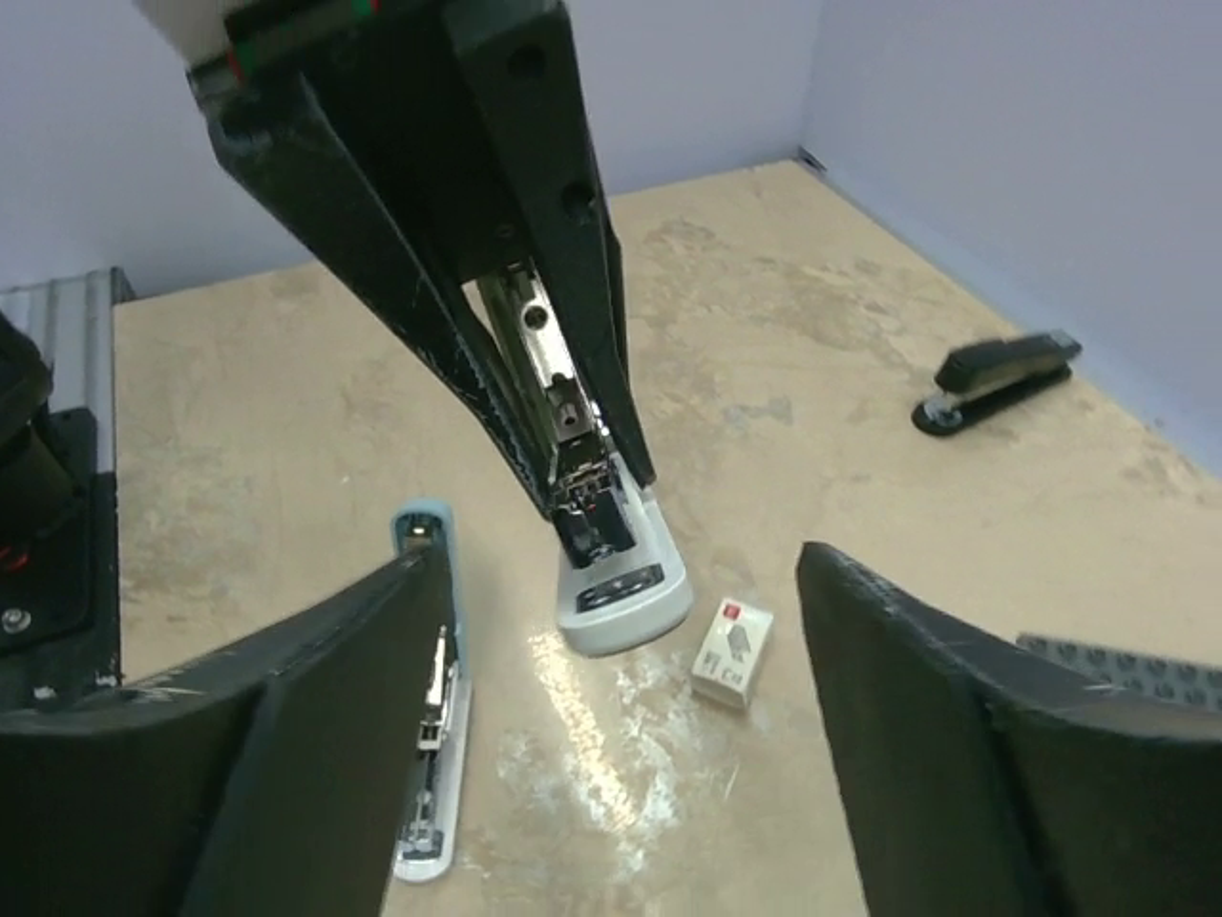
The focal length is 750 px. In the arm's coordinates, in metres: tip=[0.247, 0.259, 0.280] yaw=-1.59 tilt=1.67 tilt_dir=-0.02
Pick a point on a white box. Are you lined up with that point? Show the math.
White box: pixel (728, 660)
Where the gripper would land if it went straight down: (618, 587)
Gap right in the image ≈ 0.060 m
Gap up in the image ≈ 0.124 m (measured parallel to the ground, though from here the point appears below the landing spot)
Image right, in the arm's axes = (cos(yaw), sin(yaw)) = (cos(-1.59), sin(-1.59)) = (-0.019, -1.000)
Image up, in the arm's axes = (-sin(yaw), cos(yaw)) = (1.000, -0.019)
Move = gap right * image right + gap up * image up = 0.060 * (-0.019, -1.000) + 0.124 * (1.000, -0.019) = (0.123, -0.062) m
Goal = tip + move = (0.247, 0.259) + (0.123, -0.062) = (0.370, 0.197) m
Distance to move = sqrt(0.123^2 + (-0.062)^2) = 0.138 m
Lined up (within 0.02 m)? 0.138 >= 0.02, so no
